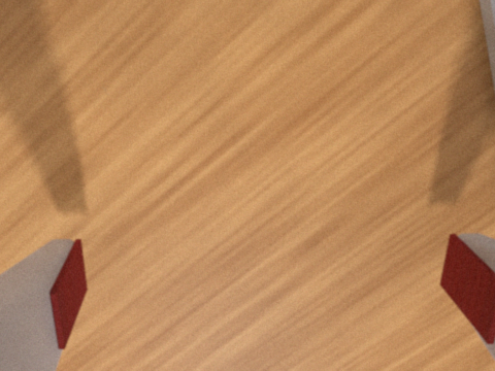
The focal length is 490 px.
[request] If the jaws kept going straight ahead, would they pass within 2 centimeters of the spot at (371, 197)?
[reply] no
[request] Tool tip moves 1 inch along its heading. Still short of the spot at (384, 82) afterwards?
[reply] no
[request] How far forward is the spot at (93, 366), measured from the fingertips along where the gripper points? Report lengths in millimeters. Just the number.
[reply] 14
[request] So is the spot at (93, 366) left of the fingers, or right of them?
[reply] left
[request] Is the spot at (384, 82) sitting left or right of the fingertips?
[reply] right
